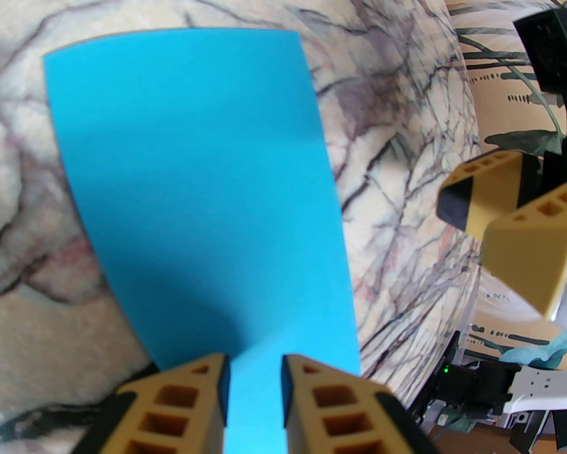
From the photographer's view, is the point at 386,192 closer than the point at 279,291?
No

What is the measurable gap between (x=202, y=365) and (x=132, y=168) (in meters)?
0.060

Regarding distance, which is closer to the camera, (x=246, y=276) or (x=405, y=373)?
(x=246, y=276)

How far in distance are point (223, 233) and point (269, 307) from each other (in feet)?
0.116

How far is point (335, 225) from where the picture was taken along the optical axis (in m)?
0.129

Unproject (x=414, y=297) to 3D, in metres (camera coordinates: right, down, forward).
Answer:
(0.129, 0.064, 0.210)

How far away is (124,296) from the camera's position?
75mm

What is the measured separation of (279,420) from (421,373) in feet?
0.883

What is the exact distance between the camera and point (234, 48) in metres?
0.090

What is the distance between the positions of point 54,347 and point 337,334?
127mm

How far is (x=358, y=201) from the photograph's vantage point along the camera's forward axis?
0.140 metres

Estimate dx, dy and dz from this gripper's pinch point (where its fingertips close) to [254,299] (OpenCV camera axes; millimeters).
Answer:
(4, -17, 12)

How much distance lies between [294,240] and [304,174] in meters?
0.026

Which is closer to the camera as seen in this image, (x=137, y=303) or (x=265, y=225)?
(x=137, y=303)

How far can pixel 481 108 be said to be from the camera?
0.421 m

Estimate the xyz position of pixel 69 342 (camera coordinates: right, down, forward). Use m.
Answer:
(-0.053, 0.035, 0.065)

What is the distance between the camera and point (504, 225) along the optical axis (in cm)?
6.8

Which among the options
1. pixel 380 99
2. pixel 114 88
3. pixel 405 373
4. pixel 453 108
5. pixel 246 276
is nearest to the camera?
pixel 114 88

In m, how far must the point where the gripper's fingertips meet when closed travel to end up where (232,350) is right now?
0.009

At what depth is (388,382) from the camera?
0.205 m

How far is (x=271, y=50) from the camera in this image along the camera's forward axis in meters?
0.099

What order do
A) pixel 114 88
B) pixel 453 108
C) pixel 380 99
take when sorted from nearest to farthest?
pixel 114 88
pixel 380 99
pixel 453 108

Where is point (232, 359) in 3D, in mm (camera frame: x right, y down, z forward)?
(-9, 52, 100)

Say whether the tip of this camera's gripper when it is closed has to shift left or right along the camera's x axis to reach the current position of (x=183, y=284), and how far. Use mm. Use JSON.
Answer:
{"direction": "left", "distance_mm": 17}

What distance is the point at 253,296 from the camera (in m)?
0.103

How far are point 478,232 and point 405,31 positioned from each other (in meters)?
0.177

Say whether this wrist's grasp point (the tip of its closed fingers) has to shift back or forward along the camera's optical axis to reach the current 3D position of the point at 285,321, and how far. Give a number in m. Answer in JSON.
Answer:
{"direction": "forward", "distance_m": 0.023}
